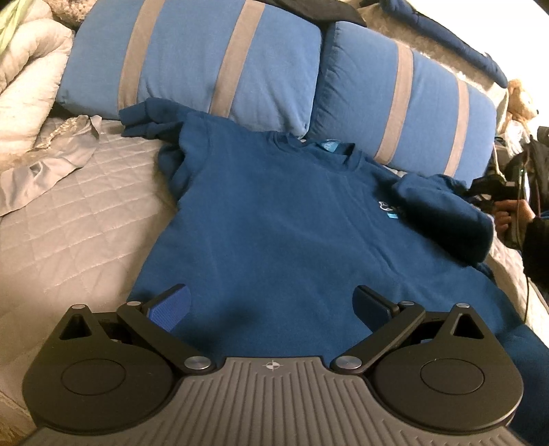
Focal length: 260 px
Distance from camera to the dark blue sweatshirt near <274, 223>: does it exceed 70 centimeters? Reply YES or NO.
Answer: NO.
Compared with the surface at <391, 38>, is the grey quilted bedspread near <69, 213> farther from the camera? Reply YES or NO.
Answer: NO.
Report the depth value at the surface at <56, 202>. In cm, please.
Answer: 23.0 centimeters.
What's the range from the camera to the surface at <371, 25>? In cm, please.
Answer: 45.3 centimeters.
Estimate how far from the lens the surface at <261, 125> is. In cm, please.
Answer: 46.3 centimeters.
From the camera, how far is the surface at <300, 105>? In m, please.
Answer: 0.453 meters.
